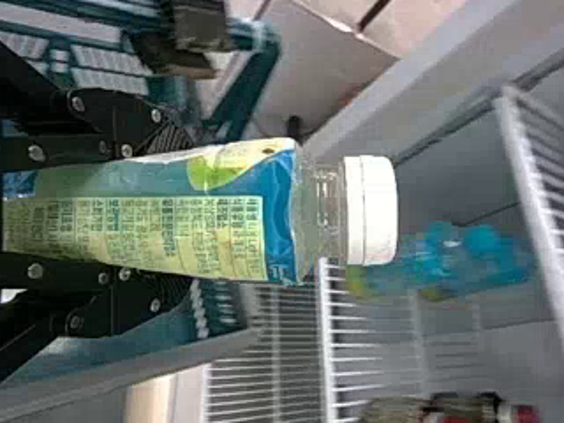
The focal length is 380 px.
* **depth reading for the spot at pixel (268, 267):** 12.7 cm
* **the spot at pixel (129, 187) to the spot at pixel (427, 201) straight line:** 53.4 cm
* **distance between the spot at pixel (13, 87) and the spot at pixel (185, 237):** 6.1 cm
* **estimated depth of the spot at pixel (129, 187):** 13.6 cm
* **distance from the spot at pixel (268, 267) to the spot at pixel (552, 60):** 34.1 cm
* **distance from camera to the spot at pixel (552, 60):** 31.2 cm
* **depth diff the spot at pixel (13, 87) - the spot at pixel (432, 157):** -35.6 cm
